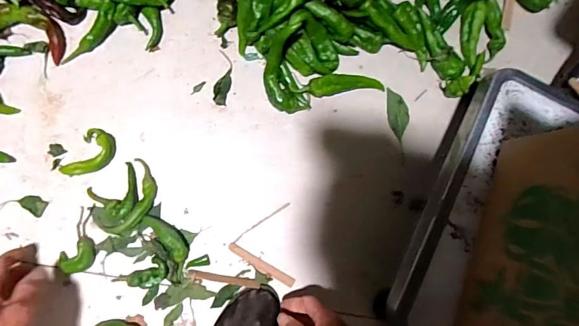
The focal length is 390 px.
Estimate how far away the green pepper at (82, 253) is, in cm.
48.0
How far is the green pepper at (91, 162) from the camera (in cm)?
48.7
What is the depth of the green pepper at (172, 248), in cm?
49.2
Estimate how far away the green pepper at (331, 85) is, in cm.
51.5
